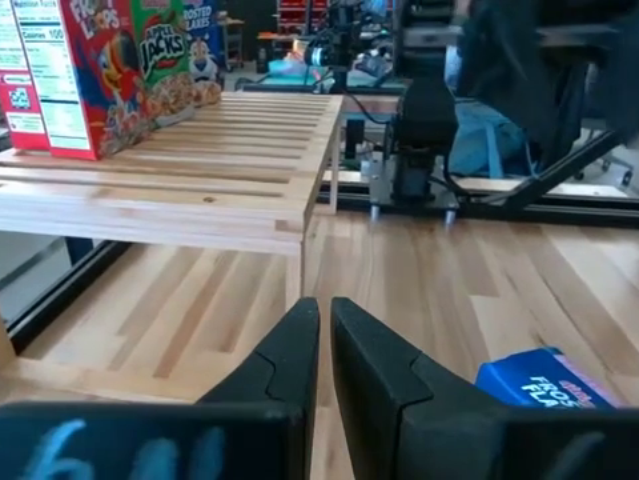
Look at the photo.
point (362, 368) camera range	3.0 inches
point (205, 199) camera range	9.8 inches
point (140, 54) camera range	13.6 inches
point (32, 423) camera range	1.3 inches
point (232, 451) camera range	1.4 inches
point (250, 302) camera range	17.5 inches
